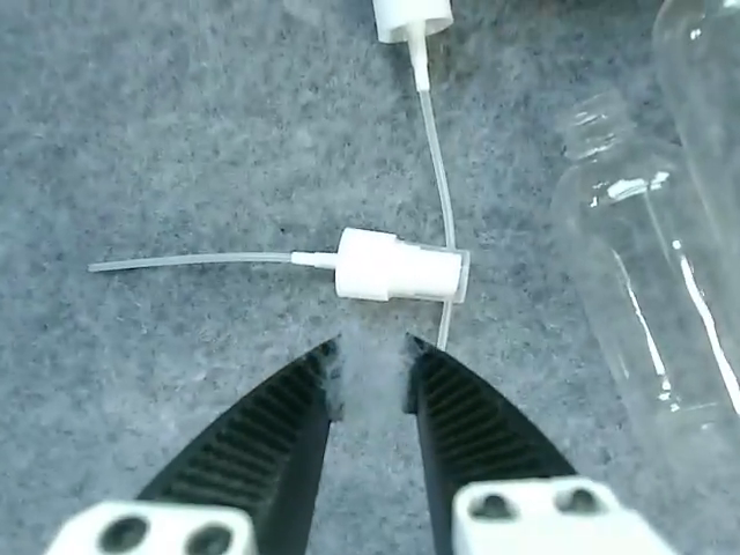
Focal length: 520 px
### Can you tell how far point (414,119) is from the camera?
Looks like 17.2 centimetres.

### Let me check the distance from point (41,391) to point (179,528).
~16.9 centimetres

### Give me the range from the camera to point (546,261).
Roughly 17.5 centimetres.

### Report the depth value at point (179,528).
Around 7.3 centimetres.

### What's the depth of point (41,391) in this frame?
20.7 centimetres, roughly.

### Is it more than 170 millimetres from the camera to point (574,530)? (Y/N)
N

